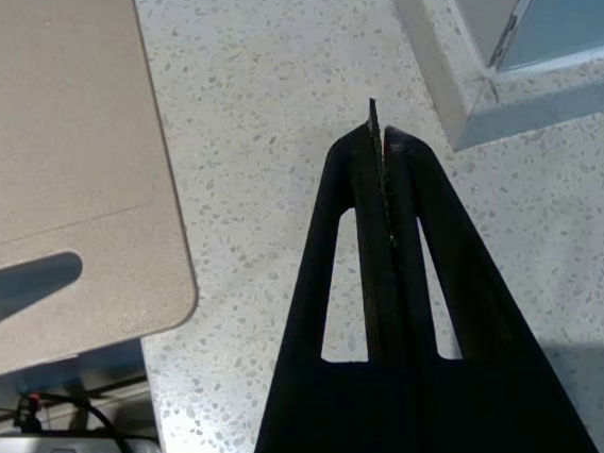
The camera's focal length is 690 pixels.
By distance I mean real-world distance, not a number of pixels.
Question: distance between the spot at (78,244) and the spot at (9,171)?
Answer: 0.050 metres

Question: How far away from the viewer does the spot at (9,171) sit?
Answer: 0.323 metres

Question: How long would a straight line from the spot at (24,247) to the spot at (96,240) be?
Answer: 0.033 metres

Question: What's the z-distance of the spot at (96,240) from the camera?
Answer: 0.315 metres

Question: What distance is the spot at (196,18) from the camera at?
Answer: 0.343 metres

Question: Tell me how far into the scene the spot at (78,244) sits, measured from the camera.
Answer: 0.315 metres

